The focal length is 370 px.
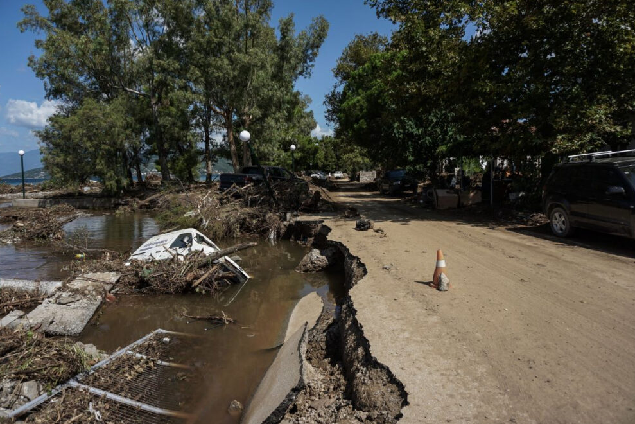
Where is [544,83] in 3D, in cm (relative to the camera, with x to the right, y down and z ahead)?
(651, -367, 1067)

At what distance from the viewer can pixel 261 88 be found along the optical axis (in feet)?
72.8

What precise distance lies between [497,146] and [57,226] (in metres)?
16.9

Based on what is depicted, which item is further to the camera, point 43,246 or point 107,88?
point 107,88

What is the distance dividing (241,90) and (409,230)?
15.3 meters

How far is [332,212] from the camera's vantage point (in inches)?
624

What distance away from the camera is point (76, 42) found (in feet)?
80.7

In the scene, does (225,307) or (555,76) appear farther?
(555,76)

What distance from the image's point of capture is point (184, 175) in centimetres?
2970

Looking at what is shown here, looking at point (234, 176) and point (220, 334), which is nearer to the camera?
point (220, 334)

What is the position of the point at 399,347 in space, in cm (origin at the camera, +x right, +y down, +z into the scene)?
(85, 142, 392)

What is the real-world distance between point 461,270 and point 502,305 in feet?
5.80

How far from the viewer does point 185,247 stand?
9.12 meters

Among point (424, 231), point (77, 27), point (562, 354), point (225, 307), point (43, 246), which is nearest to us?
point (562, 354)

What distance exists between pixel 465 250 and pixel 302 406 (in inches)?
228

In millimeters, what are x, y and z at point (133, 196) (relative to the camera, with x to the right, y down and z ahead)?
(-13988, -1198, 28045)

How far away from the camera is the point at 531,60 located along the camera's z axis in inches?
427

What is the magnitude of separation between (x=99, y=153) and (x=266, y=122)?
1196cm

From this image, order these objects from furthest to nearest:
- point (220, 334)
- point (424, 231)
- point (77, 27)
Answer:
point (77, 27)
point (424, 231)
point (220, 334)

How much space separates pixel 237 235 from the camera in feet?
47.4

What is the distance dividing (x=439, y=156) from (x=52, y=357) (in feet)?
58.8

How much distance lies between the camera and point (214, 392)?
472cm

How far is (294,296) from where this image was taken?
27.7 ft
